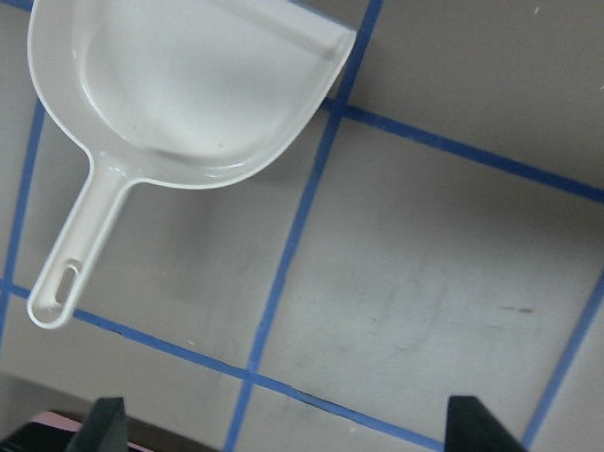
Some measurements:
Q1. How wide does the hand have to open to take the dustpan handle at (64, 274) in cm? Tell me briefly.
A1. Close to 3.0 cm.

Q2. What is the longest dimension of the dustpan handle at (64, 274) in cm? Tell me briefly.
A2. Approximately 12.5 cm.

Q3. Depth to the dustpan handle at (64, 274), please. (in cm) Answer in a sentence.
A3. The depth is 39.9 cm.

